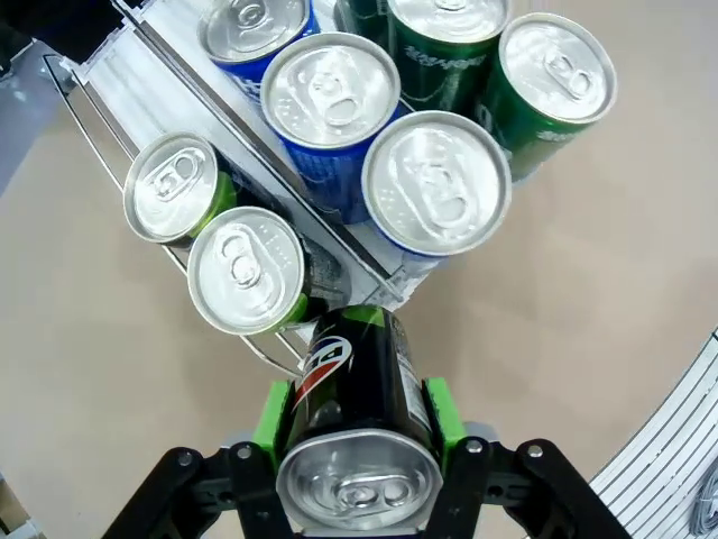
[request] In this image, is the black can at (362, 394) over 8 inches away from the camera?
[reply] No.
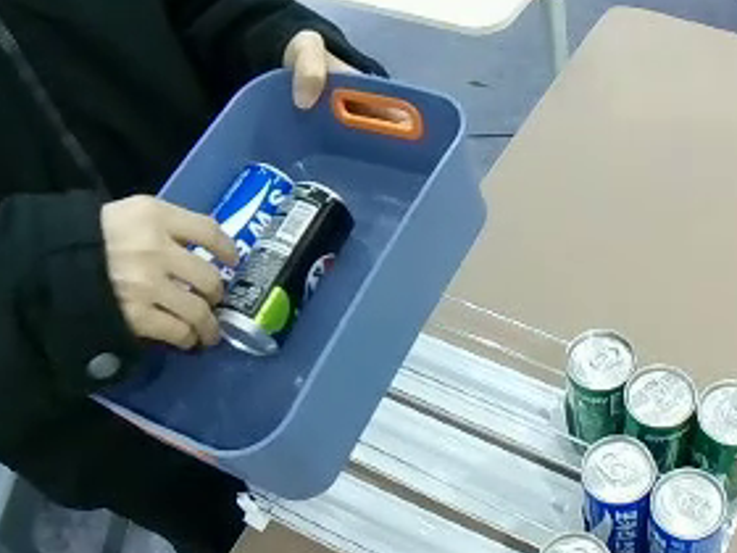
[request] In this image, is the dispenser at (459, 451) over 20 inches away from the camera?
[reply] Yes.
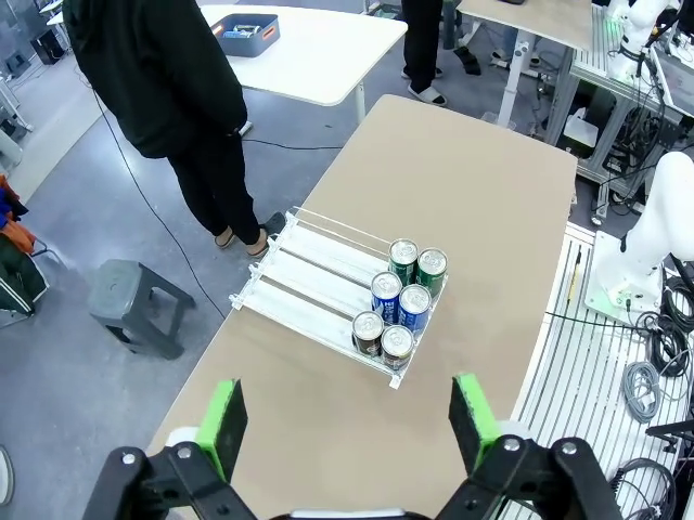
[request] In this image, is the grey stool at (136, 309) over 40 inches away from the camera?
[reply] Yes.
